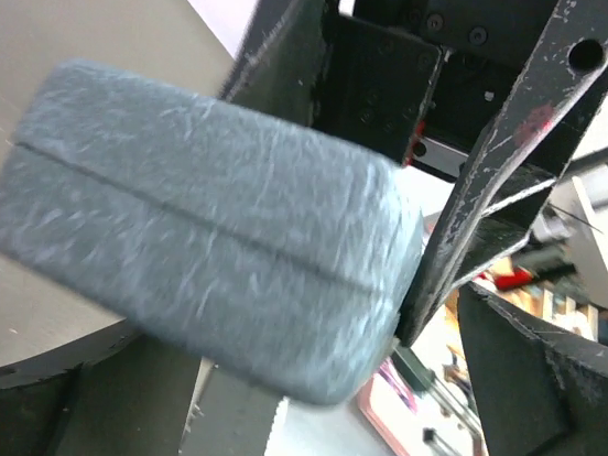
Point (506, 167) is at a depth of 9.9 cm.
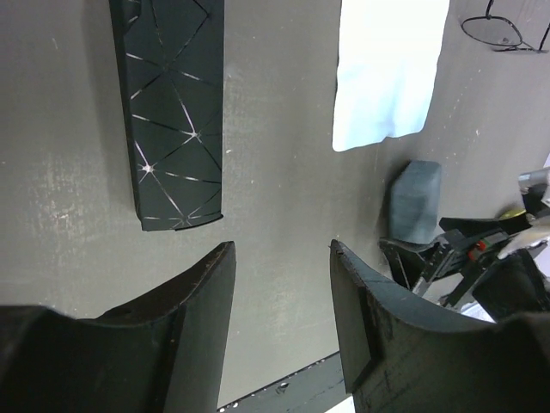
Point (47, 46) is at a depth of 16.5 cm.
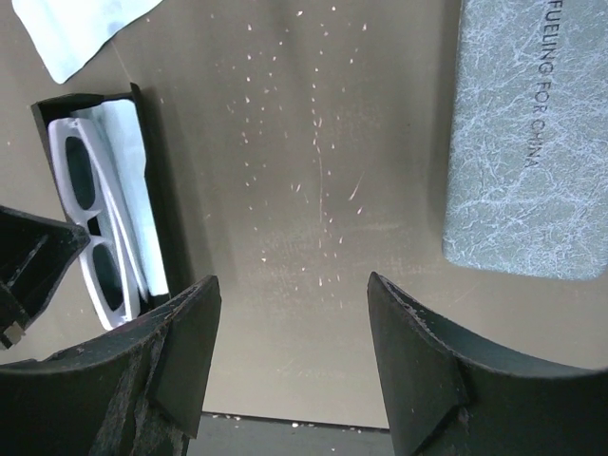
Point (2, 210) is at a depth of 18.8 cm.
